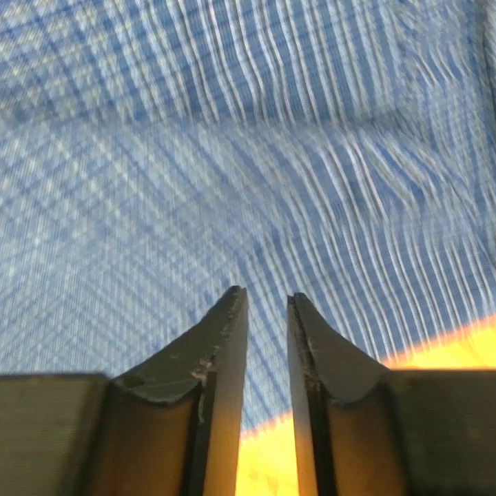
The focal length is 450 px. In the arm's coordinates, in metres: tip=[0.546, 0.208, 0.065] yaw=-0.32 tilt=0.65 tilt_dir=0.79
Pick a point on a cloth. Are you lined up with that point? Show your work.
Cloth: pixel (144, 155)
Where the gripper would land if lowered straight down: (235, 258)
Error right in the image ≈ -0.033 m
Error up in the image ≈ 0.044 m
Image right, in the arm's axes = (cos(yaw), sin(yaw)) = (cos(-0.32), sin(-0.32)) = (0.949, -0.315)
Image up, in the arm's axes = (-sin(yaw), cos(yaw)) = (0.315, 0.949)
Move = error right * image right + error up * image up = -0.033 * (0.949, -0.315) + 0.044 * (0.315, 0.949) = (-0.017, 0.052) m
Goal = tip + move = (0.546, 0.208) + (-0.017, 0.052) = (0.529, 0.260) m
Length of the move = sqrt((-0.017)^2 + 0.052^2) = 0.055 m
Lined up (within 0.02 m)? 0.055 >= 0.02, so no
